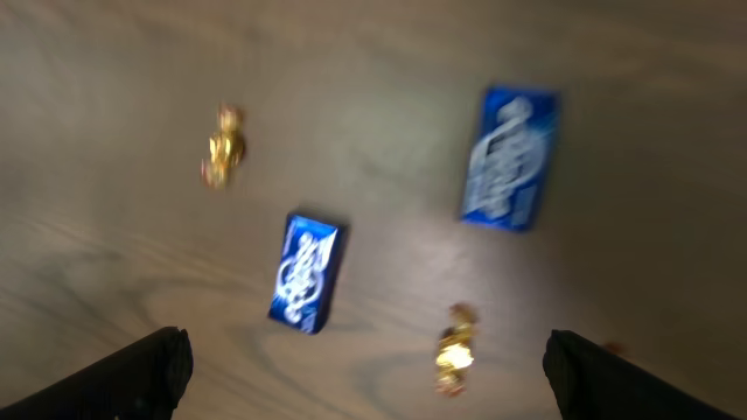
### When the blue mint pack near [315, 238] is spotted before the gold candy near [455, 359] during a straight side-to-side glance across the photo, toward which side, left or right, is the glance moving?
right

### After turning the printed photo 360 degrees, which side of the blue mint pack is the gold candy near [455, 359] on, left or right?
right

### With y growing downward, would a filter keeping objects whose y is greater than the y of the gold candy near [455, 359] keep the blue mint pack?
no

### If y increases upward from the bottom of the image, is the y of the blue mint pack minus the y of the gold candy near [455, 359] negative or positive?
positive

